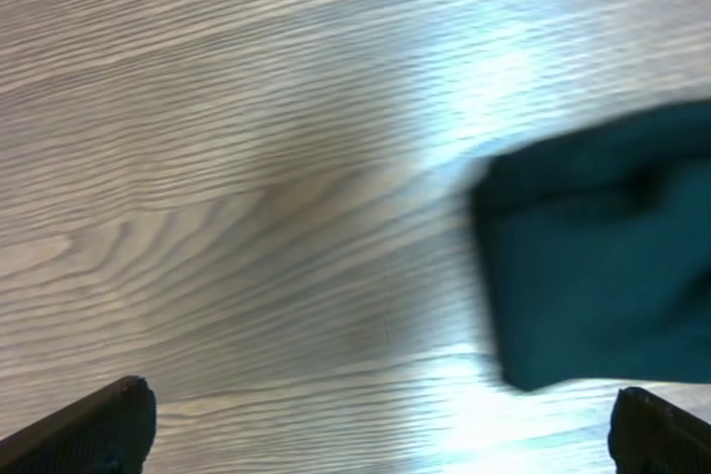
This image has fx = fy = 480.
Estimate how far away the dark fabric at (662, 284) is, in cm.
28.9
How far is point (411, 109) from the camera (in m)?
0.27
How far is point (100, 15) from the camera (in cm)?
26.6
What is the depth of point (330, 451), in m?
0.32
